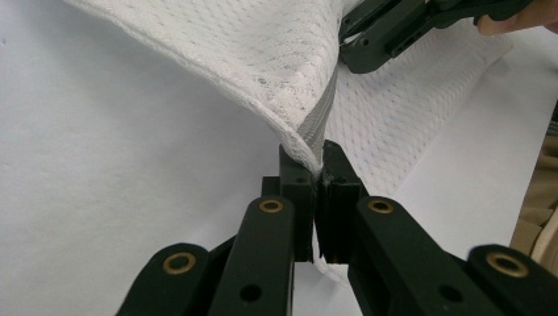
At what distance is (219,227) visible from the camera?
118mm

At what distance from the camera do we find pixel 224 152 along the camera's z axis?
12.7cm

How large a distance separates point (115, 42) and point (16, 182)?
6.6 cm

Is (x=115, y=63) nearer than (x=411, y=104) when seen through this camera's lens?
Yes

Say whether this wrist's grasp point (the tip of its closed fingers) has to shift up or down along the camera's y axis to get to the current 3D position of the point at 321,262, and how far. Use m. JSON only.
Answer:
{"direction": "down", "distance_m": 0.043}

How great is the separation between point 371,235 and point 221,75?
71 millimetres

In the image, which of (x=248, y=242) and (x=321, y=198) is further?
(x=321, y=198)

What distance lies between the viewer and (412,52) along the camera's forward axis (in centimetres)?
19.1

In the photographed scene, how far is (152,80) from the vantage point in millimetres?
123

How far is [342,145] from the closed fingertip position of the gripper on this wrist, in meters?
0.044

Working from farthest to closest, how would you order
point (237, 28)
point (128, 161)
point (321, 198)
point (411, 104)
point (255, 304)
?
point (411, 104) > point (237, 28) > point (128, 161) > point (321, 198) > point (255, 304)

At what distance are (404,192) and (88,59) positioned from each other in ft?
0.542

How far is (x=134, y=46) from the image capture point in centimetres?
12.2

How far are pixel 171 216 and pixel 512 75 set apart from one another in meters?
0.280

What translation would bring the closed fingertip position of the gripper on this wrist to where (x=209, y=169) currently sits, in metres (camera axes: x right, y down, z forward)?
(-0.040, 0.003, 0.011)

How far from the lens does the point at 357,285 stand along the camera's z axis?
74 millimetres

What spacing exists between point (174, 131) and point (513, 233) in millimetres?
229

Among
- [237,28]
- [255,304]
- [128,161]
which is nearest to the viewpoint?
[255,304]

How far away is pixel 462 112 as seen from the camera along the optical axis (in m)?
0.198

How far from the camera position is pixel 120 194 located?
10.8 centimetres

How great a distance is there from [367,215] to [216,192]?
0.071 meters

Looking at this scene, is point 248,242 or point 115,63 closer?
point 248,242

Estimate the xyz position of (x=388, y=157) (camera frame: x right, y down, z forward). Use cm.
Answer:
(6.2, -0.1, 16.0)

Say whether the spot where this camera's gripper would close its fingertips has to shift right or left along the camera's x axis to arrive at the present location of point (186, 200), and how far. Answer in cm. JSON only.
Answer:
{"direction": "left", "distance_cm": 4.8}

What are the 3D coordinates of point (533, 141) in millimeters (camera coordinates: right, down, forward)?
(196, -13, 218)

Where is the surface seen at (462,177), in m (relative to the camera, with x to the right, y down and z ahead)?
(0.116, 0.012, 0.180)

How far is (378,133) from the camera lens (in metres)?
0.163
